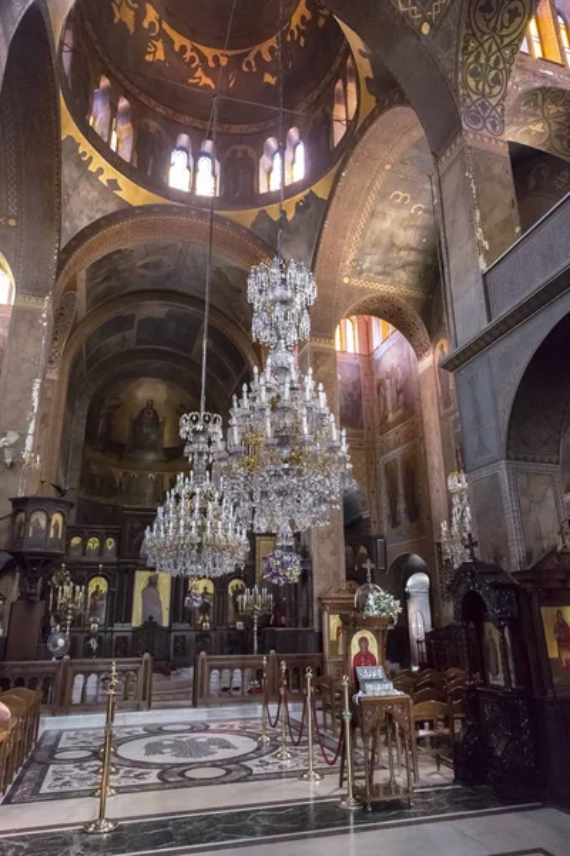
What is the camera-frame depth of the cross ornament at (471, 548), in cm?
607.8
